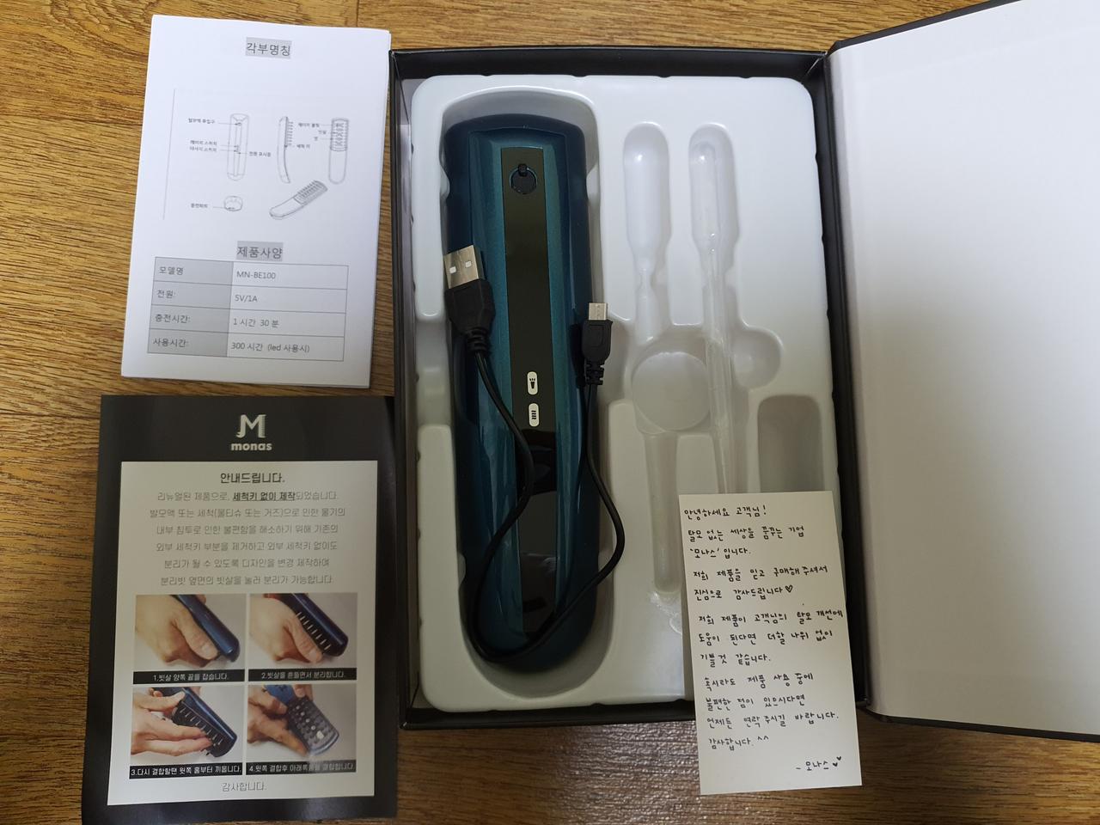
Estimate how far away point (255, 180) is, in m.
0.304
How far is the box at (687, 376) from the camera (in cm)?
28.7
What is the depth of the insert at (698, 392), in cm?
28.9
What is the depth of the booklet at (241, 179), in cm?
30.6
